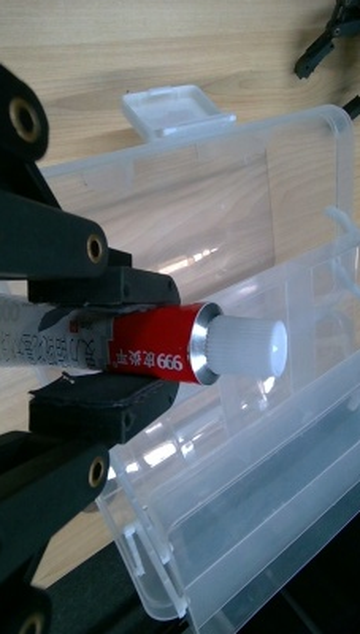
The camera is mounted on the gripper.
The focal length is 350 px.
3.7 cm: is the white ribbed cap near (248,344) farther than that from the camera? yep
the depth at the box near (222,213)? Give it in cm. 38.1
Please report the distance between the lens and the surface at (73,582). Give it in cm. 131.3
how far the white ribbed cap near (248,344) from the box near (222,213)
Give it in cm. 32.5
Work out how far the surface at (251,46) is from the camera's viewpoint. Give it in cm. 34.2
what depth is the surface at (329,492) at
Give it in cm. 29.5
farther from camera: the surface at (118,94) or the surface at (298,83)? surface at (298,83)
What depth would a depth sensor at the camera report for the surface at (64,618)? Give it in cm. 133.5
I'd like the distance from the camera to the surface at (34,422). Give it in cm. 7.9
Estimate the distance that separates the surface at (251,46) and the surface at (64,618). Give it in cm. 181.9
